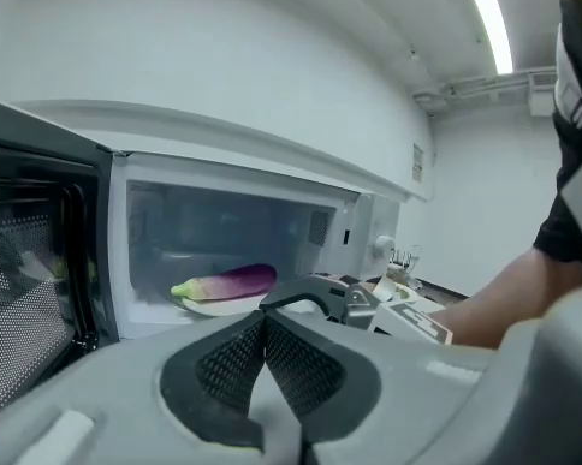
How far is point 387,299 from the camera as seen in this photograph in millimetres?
163

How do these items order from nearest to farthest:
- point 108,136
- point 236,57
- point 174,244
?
point 174,244 → point 108,136 → point 236,57

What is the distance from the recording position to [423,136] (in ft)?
8.593

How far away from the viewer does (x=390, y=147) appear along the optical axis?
203.0 cm

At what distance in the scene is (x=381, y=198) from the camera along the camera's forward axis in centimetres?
28.1

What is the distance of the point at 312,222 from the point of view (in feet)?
1.084

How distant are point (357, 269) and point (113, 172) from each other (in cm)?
35.9

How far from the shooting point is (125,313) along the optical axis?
16.4 cm

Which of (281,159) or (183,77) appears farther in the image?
(281,159)

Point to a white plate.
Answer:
(213, 304)

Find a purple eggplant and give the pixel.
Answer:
(238,280)

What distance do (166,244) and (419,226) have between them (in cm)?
369.5

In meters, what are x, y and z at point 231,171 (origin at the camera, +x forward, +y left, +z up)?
(0.194, 0.068, 0.071)

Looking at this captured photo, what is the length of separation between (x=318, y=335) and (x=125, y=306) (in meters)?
0.238

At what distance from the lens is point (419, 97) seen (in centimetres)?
236.2

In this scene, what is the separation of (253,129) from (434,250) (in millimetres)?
3705

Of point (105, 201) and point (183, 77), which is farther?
point (183, 77)

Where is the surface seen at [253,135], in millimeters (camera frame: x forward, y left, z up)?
(1215, 269, 723)

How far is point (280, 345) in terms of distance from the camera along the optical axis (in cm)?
8.7
